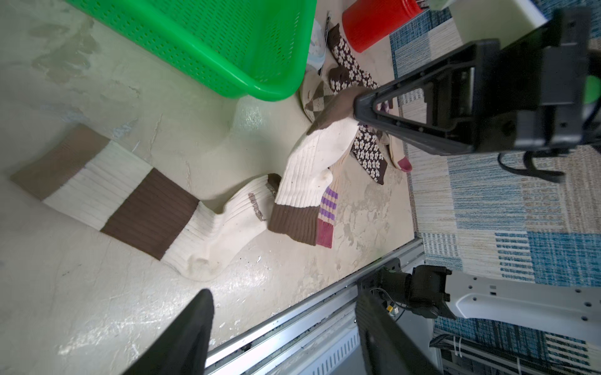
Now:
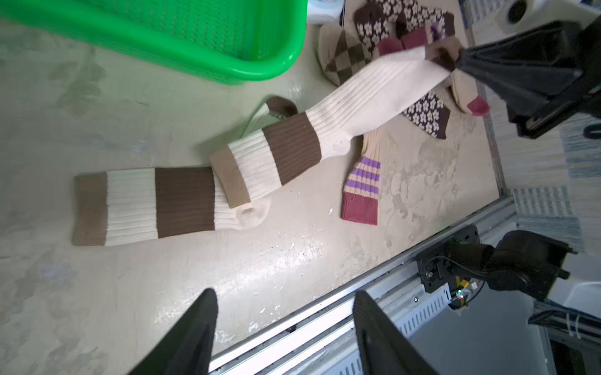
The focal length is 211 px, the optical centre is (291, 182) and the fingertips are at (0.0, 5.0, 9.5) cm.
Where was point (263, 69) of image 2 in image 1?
[270, 90]
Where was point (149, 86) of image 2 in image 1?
[144, 75]
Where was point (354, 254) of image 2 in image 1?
[311, 273]
